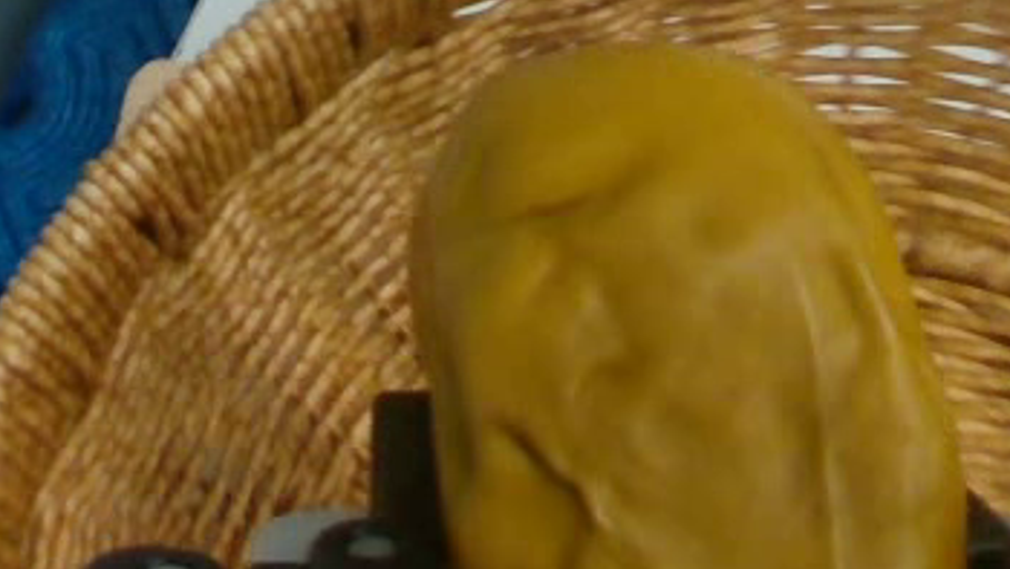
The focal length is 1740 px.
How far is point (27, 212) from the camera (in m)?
0.59
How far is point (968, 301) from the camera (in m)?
0.29
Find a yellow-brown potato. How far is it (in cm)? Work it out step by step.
Pixel: (688, 402)
Endpoints: (436, 451), (940, 371)
Apparent size = sqrt((940 - 436)**2 + (451 - 371)**2) = 510 px
Actual size ~ 4.1 cm
Distance = focal length * actual size / apparent size = 1740 * 4.1 / 510 = 14.0 cm
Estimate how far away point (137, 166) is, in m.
0.24
